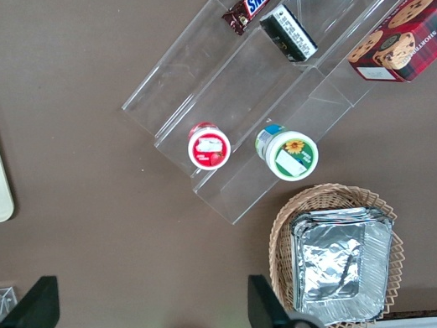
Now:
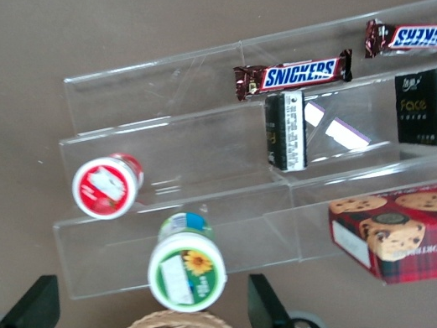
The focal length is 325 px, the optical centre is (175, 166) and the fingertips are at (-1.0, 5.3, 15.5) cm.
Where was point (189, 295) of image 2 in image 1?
[302, 166]
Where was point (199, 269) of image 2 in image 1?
[298, 149]
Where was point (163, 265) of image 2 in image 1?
[277, 160]
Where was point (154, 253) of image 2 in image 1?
[268, 158]
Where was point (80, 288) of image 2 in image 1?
[233, 216]
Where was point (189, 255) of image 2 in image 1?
[287, 145]
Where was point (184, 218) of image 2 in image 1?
[265, 132]
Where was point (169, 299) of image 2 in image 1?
[293, 175]
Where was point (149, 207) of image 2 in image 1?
[238, 143]
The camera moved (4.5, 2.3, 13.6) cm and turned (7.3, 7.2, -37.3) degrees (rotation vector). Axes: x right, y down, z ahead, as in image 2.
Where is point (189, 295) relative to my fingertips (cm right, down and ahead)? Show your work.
In image 1: (302, 166)
Lens distortion: small
Without the rotation = (302, 166) rotated by (-7.3, -7.2, 37.3) degrees = (224, 268)
Disparity in x = 224 - 189 = 35 px
Pixels from centre = 224 - 175 = 49 px
Depth = (focal length × move right - pixels from centre × move ahead) / disparity = (325 × 4.5 - 49 × 13.6) / 35 = (1462.5 - 666.4) / 35 = 796.1 / 35 = 22.7 cm
Right of the camera = (x - centre x) × depth / focal length = (189 - 175) × 22.7 / 325 = 1.0 cm
Down from the camera = (y - centre y) × depth / focal length = (295 - 166) × 22.7 / 325 = 9.0 cm
From the fingertips = (right, down, depth) - fingertips = (1.0, 9.0, 22.7) - (-1.0, 5.3, 15.5) = (2.0, 3.7, 7.2) cm
If I closed now, would that point be between the fingertips? no
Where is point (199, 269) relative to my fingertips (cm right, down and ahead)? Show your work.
In image 1: (298, 149)
Lens distortion: small
Without the rotation = (298, 149) rotated by (-7.3, -7.2, 37.3) degrees = (230, 251)
Disparity in x = 230 - 199 = 31 px
Pixels from centre = 230 - 175 = 55 px
Depth = (focal length × move right - pixels from centre × move ahead) / disparity = (325 × 4.5 - 55 × 13.6) / 31 = (1462.5 - 748) / 31 = 714.5 / 31 = 23.0 cm
Right of the camera = (x - centre x) × depth / focal length = (199 - 175) × 23.0 / 325 = 1.7 cm
Down from the camera = (y - centre y) × depth / focal length = (269 - 166) × 23.0 / 325 = 7.3 cm
From the fingertips = (right, down, depth) - fingertips = (1.7, 7.3, 23.0) - (-1.0, 5.3, 15.5) = (2.7, 2.0, 7.5) cm
If I closed now, would that point be between the fingertips? no
